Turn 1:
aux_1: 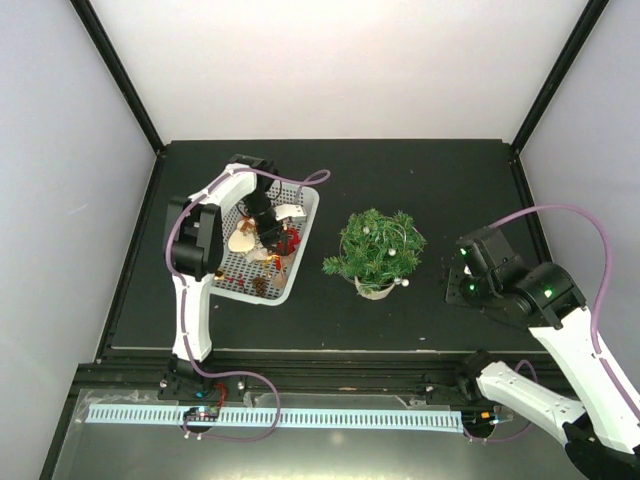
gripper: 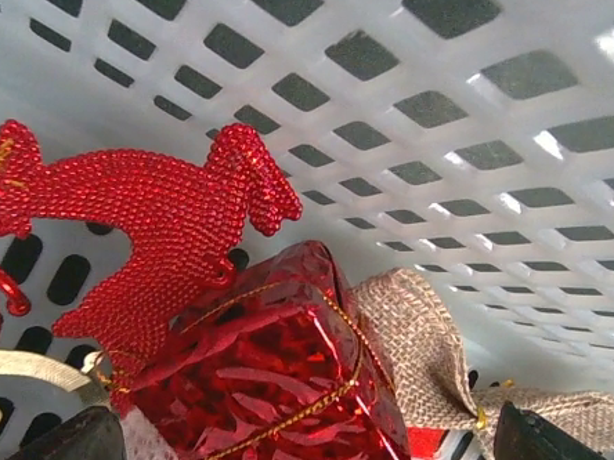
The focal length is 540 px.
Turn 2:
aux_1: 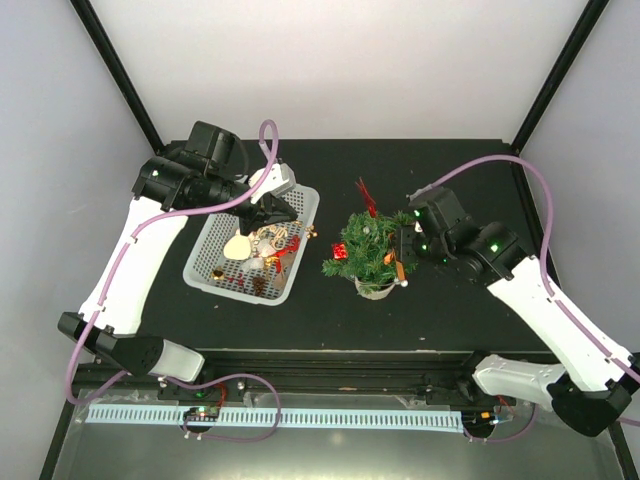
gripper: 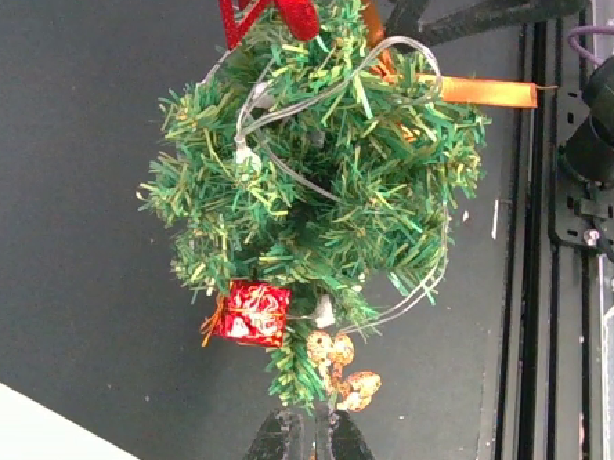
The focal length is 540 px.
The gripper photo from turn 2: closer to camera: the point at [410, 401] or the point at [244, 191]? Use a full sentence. Weighing the point at [410, 401] against the point at [244, 191] for camera distance, the nearer is the point at [244, 191].
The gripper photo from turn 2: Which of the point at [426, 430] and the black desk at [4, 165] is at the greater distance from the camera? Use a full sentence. From the camera's viewpoint, the farther of the point at [426, 430] and the black desk at [4, 165] is the black desk at [4, 165].
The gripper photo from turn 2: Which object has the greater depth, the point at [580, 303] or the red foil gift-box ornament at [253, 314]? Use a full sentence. Given the point at [580, 303] and the red foil gift-box ornament at [253, 314], the farther one from the lens is the point at [580, 303].
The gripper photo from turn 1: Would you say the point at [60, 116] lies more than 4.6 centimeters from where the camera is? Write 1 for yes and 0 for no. 1
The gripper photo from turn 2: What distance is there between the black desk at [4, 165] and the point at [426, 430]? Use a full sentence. distance from the black desk at [4, 165] to the point at [426, 430] is roughly 44.9 centimeters
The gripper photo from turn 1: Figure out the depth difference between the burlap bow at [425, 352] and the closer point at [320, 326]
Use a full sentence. Behind the point at [320, 326], at a greater camera distance, sits the burlap bow at [425, 352], by 4.6 centimeters.
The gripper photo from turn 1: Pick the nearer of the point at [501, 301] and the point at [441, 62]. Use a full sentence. Of the point at [501, 301] and the point at [441, 62], nearest the camera position is the point at [441, 62].
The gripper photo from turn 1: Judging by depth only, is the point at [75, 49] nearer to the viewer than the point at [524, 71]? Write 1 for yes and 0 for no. 0
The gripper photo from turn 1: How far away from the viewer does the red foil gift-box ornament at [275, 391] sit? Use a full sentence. The red foil gift-box ornament at [275, 391] sits 8.1 centimeters from the camera.
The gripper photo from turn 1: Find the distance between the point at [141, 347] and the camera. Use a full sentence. The point at [141, 347] sits 10.0 centimeters from the camera.
